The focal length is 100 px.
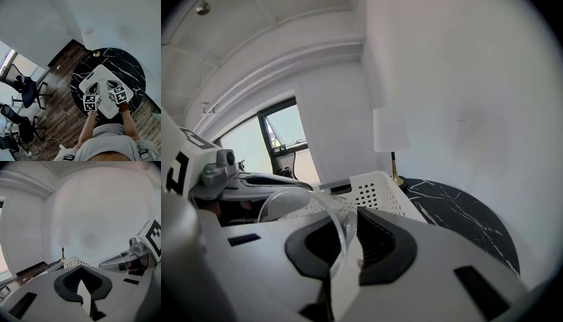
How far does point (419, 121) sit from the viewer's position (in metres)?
0.553

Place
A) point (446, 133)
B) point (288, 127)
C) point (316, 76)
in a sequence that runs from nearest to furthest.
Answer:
point (446, 133) → point (316, 76) → point (288, 127)

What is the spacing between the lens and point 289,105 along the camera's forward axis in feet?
4.416

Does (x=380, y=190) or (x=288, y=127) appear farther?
(x=288, y=127)

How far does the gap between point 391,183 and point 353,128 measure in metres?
1.356

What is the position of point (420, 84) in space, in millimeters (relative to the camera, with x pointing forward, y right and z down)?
(431, 314, -400)

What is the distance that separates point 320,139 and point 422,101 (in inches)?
52.36

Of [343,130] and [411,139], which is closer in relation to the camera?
[411,139]

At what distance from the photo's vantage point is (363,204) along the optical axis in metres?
0.271

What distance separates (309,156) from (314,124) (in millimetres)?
567

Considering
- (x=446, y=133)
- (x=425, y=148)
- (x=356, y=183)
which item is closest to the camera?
(x=356, y=183)

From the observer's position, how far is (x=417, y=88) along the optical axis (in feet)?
1.511

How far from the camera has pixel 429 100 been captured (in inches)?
16.70

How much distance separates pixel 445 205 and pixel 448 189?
107mm

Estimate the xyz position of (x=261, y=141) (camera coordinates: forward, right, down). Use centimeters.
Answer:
(146.3, -190.7, -36.7)

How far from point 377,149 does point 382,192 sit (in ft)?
0.688

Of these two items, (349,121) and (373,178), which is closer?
(373,178)

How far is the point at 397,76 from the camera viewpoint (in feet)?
1.893

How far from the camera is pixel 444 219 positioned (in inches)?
11.14

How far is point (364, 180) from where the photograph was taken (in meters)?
0.254

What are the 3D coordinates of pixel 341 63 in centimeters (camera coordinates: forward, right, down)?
(110.4, -26.7, -136.5)

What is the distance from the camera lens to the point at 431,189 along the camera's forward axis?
44.0cm

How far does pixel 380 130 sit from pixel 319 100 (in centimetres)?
128.9
